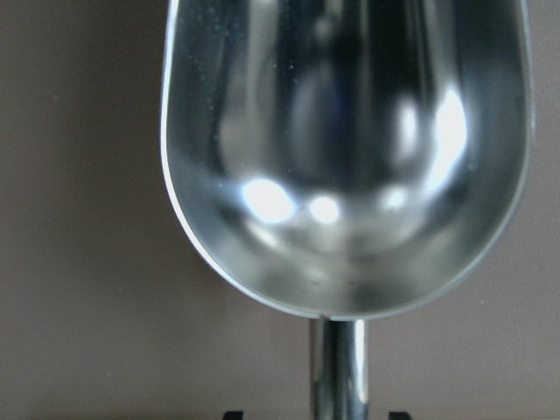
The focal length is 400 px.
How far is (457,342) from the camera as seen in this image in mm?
174

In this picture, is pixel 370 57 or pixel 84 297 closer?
pixel 370 57

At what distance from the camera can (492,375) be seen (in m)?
0.18

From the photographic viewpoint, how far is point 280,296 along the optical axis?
118 millimetres

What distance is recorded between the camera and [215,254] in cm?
12.4

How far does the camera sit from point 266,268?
125 mm

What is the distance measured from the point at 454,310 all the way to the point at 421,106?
89 mm

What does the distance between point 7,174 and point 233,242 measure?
0.317 ft

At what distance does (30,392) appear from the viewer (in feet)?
0.62

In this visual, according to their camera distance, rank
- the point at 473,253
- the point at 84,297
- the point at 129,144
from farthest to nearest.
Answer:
the point at 84,297, the point at 129,144, the point at 473,253

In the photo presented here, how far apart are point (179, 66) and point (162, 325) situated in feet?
0.36

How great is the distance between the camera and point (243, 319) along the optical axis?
173 mm

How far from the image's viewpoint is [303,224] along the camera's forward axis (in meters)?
0.13

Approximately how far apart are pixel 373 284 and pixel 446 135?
5.4 cm

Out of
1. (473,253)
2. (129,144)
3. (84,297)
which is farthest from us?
(84,297)

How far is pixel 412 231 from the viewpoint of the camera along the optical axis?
0.13m

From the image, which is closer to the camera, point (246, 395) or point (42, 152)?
point (42, 152)

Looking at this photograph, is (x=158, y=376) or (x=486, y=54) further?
(x=158, y=376)

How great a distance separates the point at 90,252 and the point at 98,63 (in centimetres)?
7.4

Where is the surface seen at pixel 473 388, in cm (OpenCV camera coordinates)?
(8.7, 8.1, 18.2)

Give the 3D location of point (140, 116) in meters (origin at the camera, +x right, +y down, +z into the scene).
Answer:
(-0.051, -0.033, 0.146)

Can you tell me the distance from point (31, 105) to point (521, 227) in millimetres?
189

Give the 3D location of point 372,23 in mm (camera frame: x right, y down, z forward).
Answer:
(29, -58, 127)
